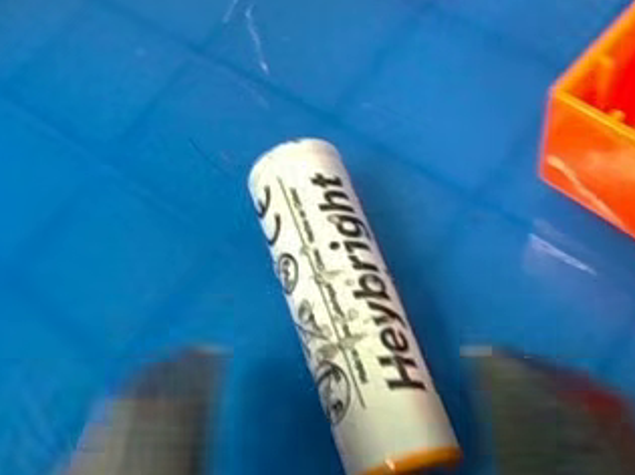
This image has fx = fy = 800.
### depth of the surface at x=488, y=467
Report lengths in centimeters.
10.5 cm

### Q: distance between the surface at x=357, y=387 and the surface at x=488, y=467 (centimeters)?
2.1 cm

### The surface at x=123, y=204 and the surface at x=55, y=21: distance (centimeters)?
4.7 cm

